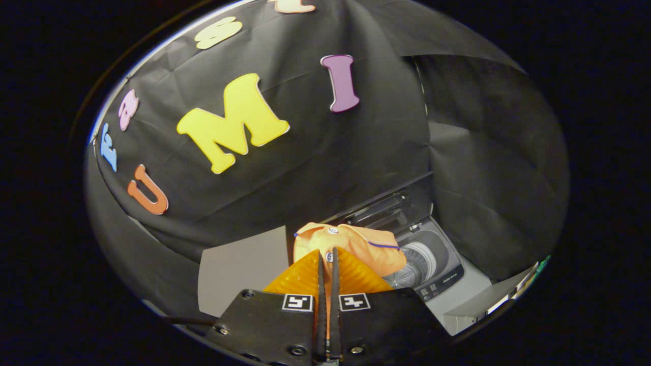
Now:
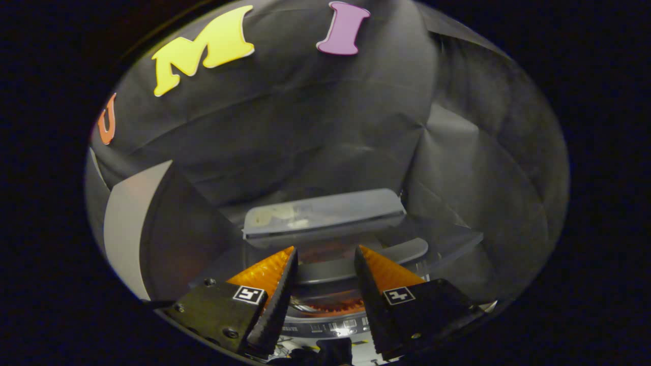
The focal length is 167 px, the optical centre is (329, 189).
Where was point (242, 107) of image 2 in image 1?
[295, 170]
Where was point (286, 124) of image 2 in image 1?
[330, 174]
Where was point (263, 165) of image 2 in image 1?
[320, 206]
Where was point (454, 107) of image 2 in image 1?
[443, 122]
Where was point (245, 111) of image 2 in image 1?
[298, 172]
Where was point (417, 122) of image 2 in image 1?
[423, 143]
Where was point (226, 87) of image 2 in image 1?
[276, 158]
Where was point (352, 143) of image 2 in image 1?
[381, 172]
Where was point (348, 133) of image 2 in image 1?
[375, 167]
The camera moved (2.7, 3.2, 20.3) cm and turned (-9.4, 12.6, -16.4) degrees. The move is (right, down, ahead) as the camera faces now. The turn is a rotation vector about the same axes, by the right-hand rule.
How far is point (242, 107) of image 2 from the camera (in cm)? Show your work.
Match in image 1: (295, 170)
Lens distortion: too large to triangulate
Estimated depth ≈ 38.7 cm
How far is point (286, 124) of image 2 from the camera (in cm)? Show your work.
Match in image 1: (330, 174)
Lens distortion: too large to triangulate
Estimated depth ≈ 49.9 cm
